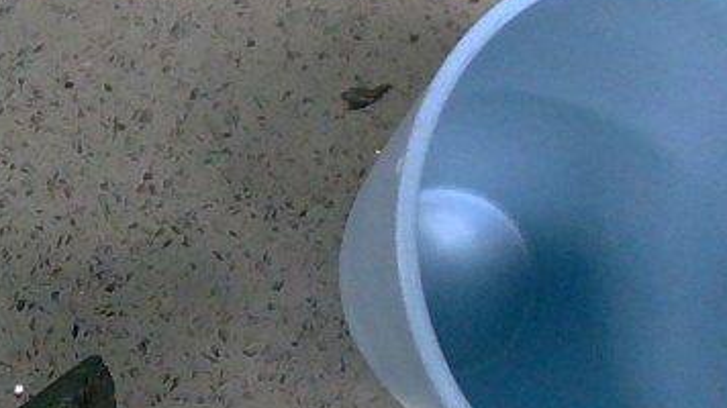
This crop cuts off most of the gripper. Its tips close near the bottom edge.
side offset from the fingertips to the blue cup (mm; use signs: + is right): +45
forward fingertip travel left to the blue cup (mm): 71
